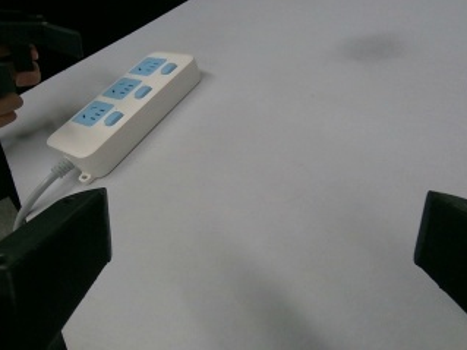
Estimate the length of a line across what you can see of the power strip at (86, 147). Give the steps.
True span ≈ 21.3 cm
Opposite edges: (27, 198), (193, 57)
Span in pixels = sqrt((193 - 27)^2 + (198 - 57)^2) = 218 px
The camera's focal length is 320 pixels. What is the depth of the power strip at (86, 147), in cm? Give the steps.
Depth = focal length * true span / span in pixels = 320 * 21.3 / 218 = 31.3 cm
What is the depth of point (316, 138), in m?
0.243
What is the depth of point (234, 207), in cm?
22.2
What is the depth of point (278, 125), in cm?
26.7
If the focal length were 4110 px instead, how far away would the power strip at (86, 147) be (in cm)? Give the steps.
Depth = focal length * true span / span in pixels = 4110 * 21.3 / 218 = 401.6 cm
